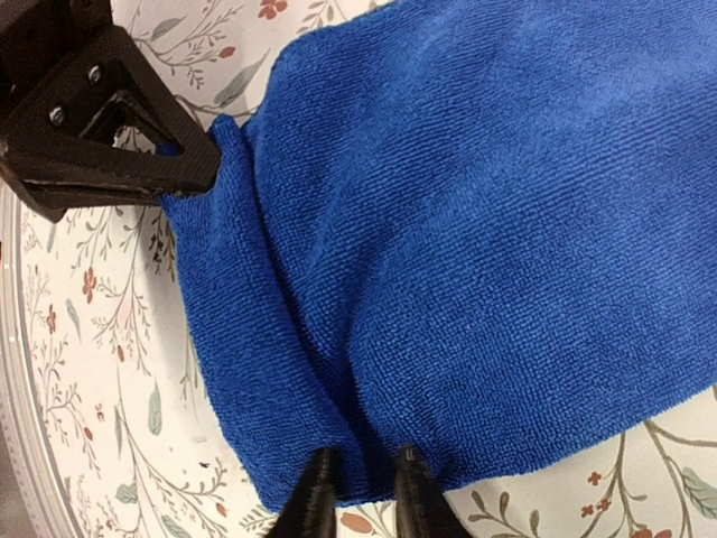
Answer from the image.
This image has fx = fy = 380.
If I nudge the gripper to the left, will it move toward the floral table cover at column 148, row 467?

yep

To line the gripper up with the blue towel at column 449, row 247 along the image's horizontal axis, should it move left or right?

right

i'm wondering: would 2 inches forward leave the fingertips short of the floral table cover at column 148, row 467?

nope

If someone slid the floral table cover at column 148, row 467 over to the blue towel at column 449, row 247, would it travel up or down in the frame?

up

If the gripper picked up the blue towel at column 449, row 247, would it bring it closer to the camera or farther from the camera to place it at the floral table cover at column 148, row 467?

farther

